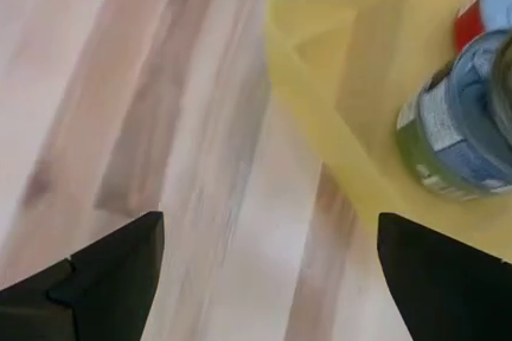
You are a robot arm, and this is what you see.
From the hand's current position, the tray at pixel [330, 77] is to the right.
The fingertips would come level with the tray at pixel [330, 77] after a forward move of 6.8 inches.
